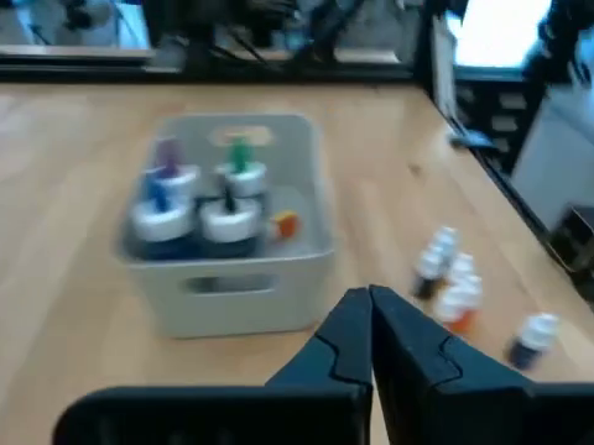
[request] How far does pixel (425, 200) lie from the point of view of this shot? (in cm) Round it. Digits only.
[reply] 42
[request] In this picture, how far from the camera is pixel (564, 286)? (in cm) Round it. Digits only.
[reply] 33
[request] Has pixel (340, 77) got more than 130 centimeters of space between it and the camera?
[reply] No.
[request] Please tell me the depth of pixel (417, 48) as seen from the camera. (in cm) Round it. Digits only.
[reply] 63
